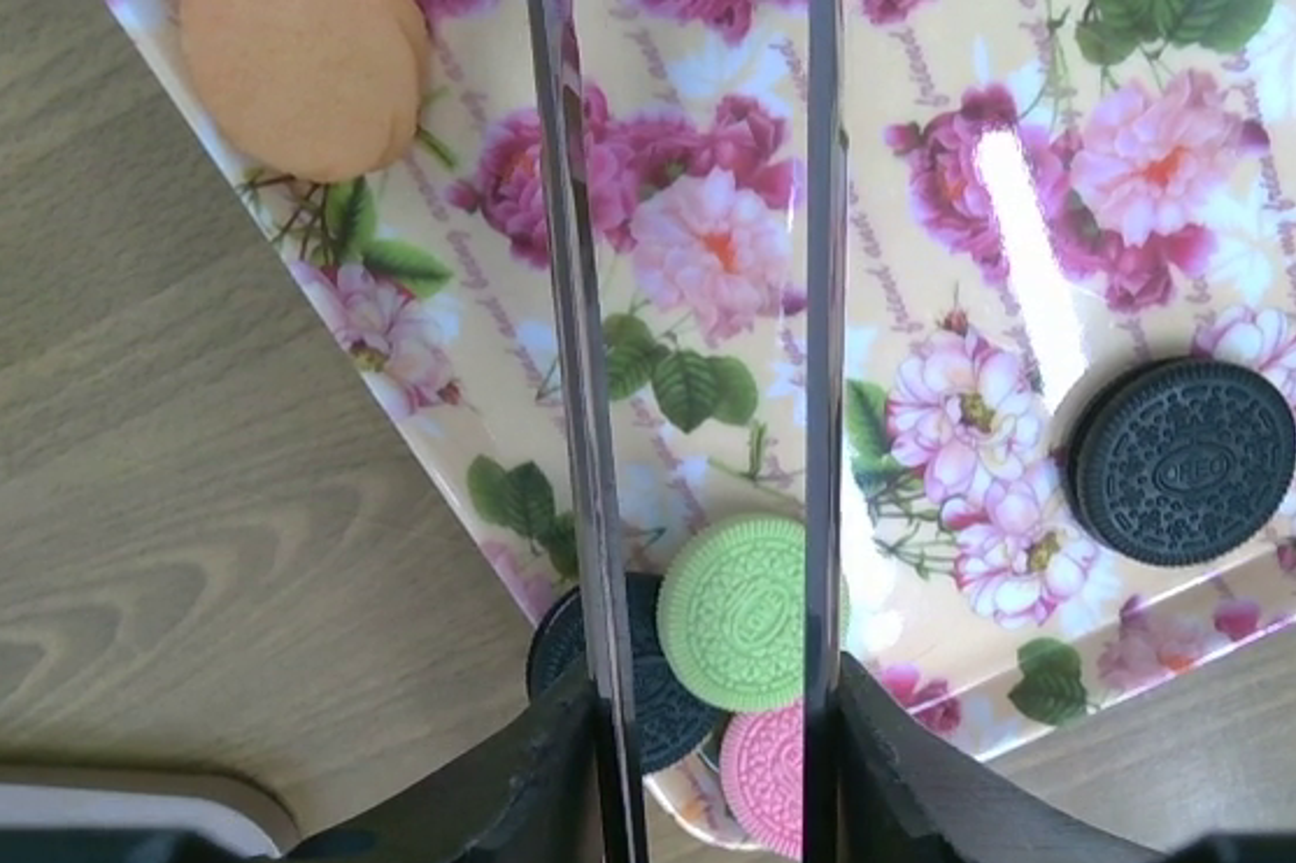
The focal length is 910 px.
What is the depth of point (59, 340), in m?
0.20
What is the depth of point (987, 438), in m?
0.20
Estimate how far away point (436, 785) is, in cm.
9.2
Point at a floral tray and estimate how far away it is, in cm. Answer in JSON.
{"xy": [1104, 184], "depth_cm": 18.1}
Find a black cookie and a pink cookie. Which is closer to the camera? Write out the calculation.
Black cookie: at (1180, 454), depth ≈ 18.9 cm
Pink cookie: at (762, 743), depth ≈ 21.8 cm
Compare the depths: 18.9 < 21.8
Closer to the camera: black cookie
